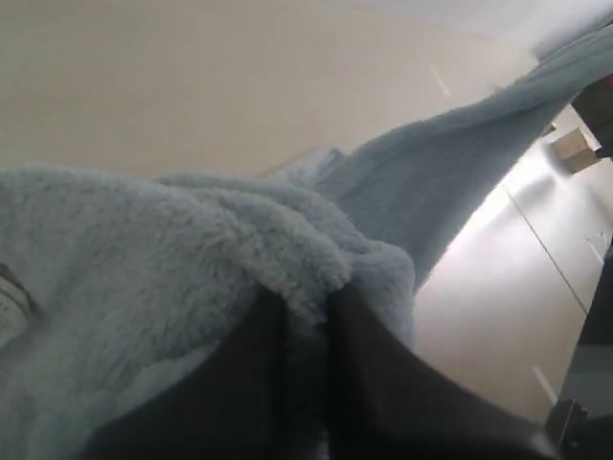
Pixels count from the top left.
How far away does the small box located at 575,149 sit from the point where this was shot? Roughly 128.3 centimetres.
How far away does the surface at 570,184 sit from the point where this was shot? Roughly 121.9 centimetres.
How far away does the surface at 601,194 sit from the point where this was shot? Roughly 139.0 centimetres.
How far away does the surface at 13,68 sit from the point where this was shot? Roughly 34.5 centimetres.
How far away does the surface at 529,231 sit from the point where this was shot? Roughly 85.4 centimetres.
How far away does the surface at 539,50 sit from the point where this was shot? Roughly 192.1 centimetres.
